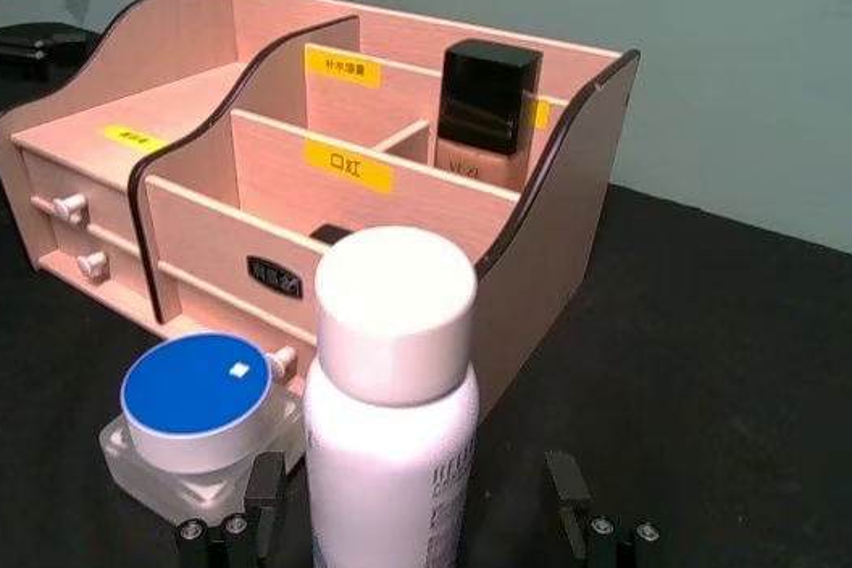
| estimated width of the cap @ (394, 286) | 3.2 cm |
